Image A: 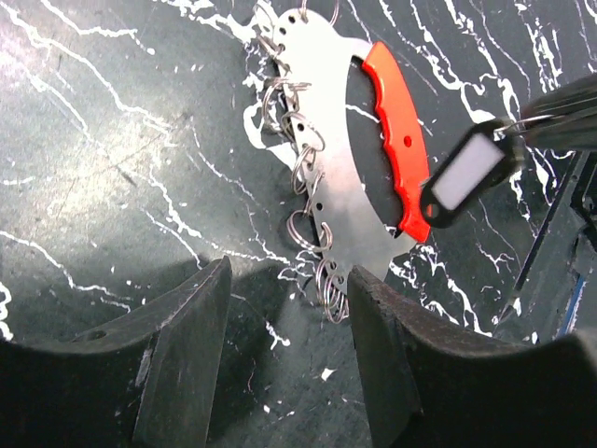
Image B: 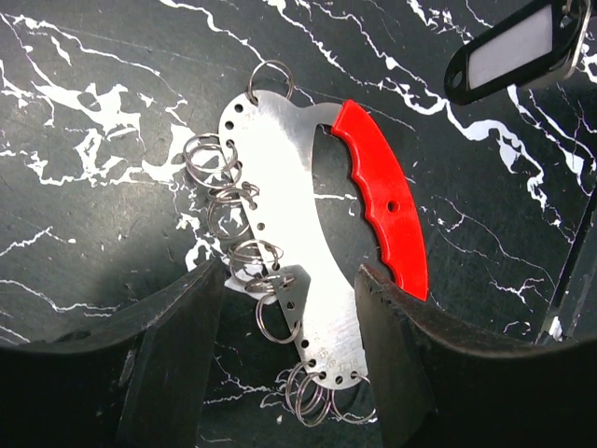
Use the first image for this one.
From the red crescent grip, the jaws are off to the left as seen in the photo.
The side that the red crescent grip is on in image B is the right.
